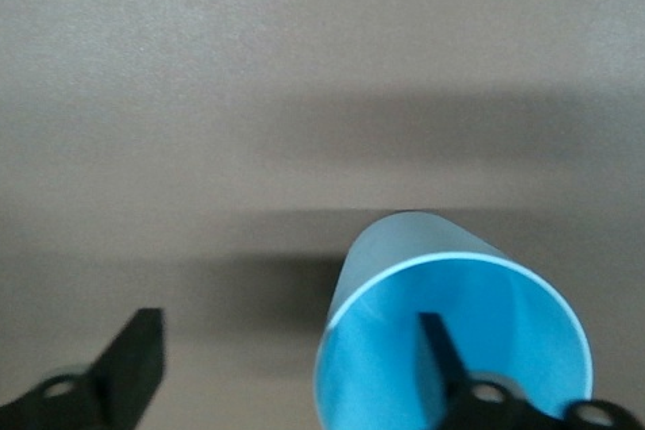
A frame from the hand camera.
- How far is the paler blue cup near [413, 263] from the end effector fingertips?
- Something like 5.2 cm.
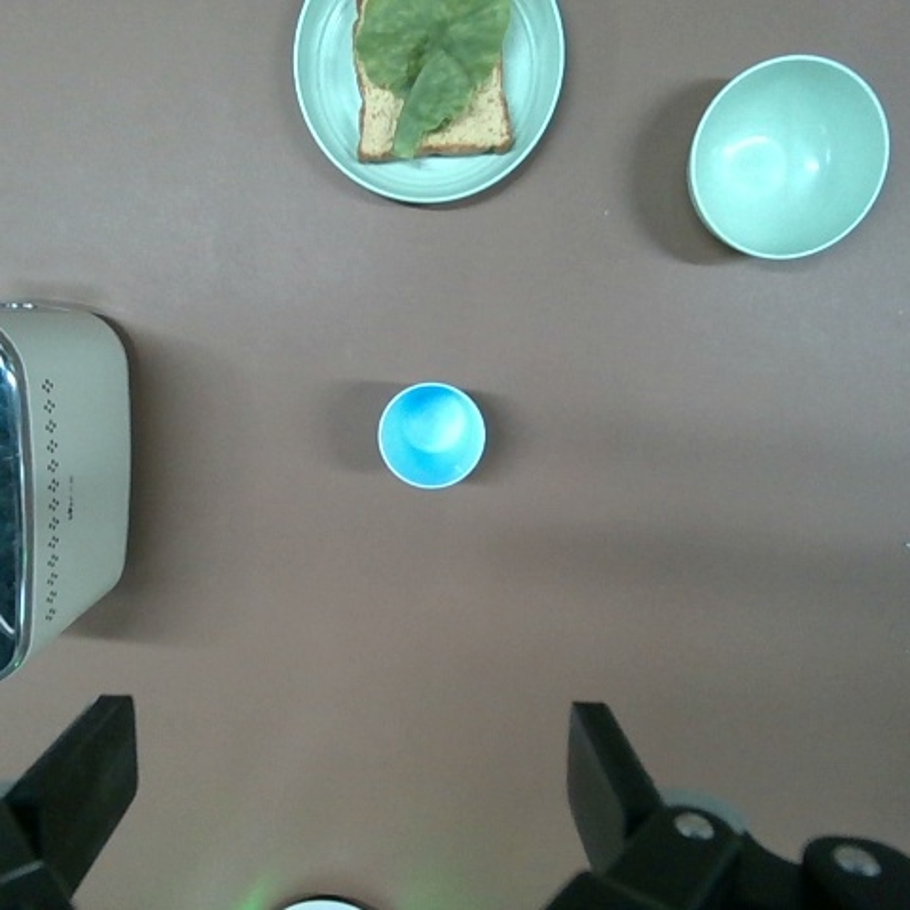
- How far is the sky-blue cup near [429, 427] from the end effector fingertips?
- Something like 44.7 cm.
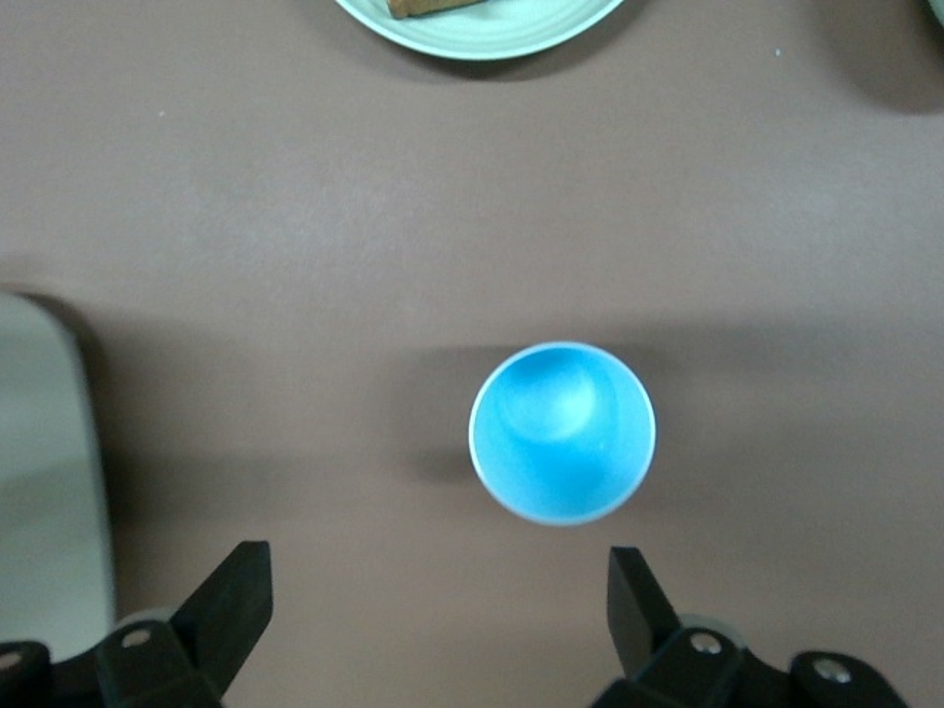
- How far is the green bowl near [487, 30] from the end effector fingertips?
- Something like 25.8 cm.
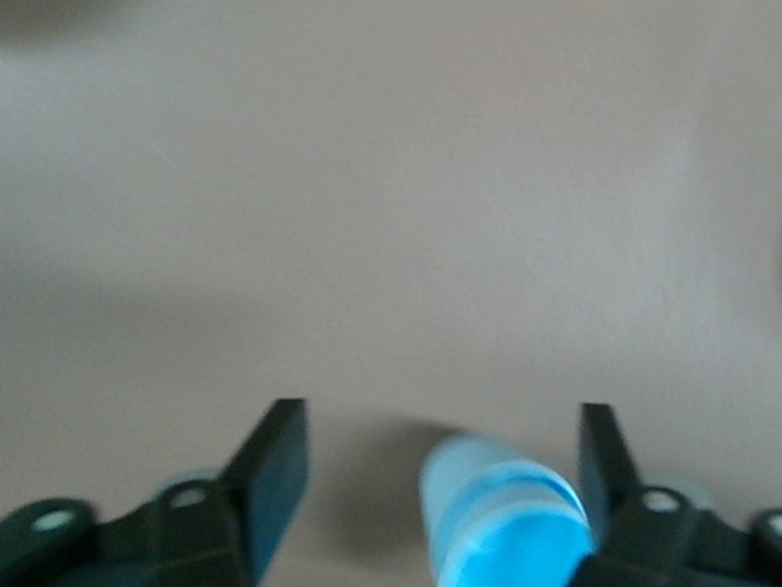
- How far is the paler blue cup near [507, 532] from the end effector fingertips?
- Something like 14.0 cm.
